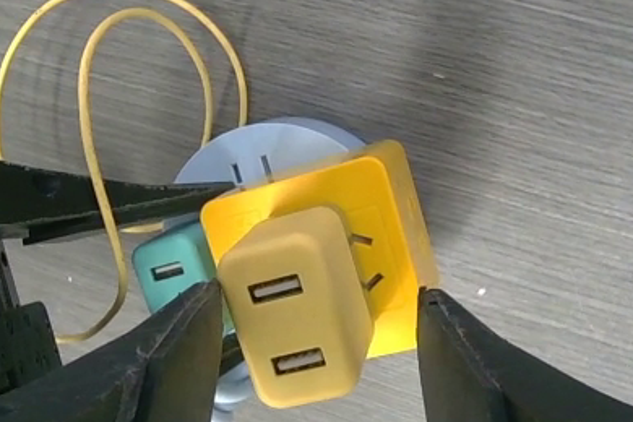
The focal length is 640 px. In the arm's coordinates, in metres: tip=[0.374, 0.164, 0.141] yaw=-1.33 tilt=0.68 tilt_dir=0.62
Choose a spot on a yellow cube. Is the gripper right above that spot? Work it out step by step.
Yellow cube: pixel (367, 184)
Spot straight below the gripper: (316, 299)
Error right in the image ~ 0.003 m
Error up in the image ~ 0.021 m
Image right, in the arm's axes = (cos(yaw), sin(yaw)) = (cos(-1.33), sin(-1.33)) = (0.238, -0.971)
Image up, in the arm's axes = (-sin(yaw), cos(yaw)) = (0.971, 0.238)
Move = error right * image right + error up * image up = 0.003 * (0.238, -0.971) + 0.021 * (0.971, 0.238) = (0.021, 0.002) m
Target = tip + move = (0.374, 0.164) + (0.021, 0.002) = (0.395, 0.166) m
Distance to move = sqrt(0.021**2 + 0.002**2) = 0.021 m
Lined up (within 0.02 m)? 0.021 >= 0.02, so no
